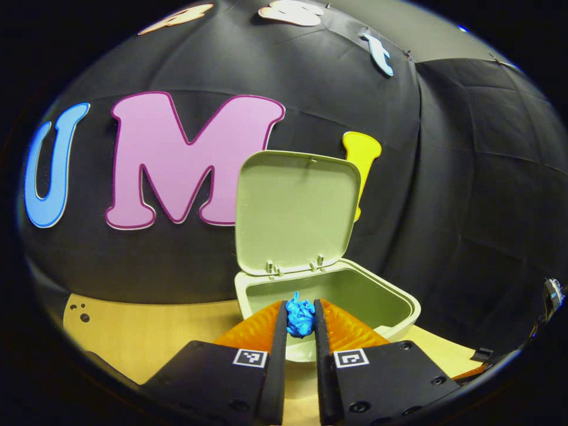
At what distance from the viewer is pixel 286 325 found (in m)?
0.10

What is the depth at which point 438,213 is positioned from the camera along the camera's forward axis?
0.50m

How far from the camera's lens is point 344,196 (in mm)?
277

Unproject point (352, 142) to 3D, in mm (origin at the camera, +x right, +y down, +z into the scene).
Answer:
(174, -212, 440)

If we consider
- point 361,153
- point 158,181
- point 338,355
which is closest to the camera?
point 338,355

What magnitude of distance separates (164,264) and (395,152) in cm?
75.4

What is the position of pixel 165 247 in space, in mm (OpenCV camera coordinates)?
(-260, 82, 348)

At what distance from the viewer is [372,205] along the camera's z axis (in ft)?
1.78

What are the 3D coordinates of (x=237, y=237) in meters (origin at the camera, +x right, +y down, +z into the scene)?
(-0.061, 0.036, 0.240)

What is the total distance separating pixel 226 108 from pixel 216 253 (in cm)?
35.2

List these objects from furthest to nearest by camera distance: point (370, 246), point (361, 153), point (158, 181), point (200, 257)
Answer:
point (370, 246) > point (361, 153) > point (200, 257) > point (158, 181)

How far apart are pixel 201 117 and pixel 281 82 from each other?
19.7cm

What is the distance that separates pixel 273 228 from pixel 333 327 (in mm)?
176

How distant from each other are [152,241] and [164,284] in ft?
0.46

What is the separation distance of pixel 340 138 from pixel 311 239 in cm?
31.6

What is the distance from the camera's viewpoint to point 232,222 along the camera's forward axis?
1.274 feet

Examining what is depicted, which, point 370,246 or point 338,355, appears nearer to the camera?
point 338,355

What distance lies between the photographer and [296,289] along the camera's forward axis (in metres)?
0.29

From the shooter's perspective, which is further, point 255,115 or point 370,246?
point 370,246

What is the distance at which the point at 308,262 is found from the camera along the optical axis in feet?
0.97

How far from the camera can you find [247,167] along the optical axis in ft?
0.71

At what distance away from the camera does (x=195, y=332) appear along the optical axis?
369mm

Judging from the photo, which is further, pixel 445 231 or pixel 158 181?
pixel 445 231
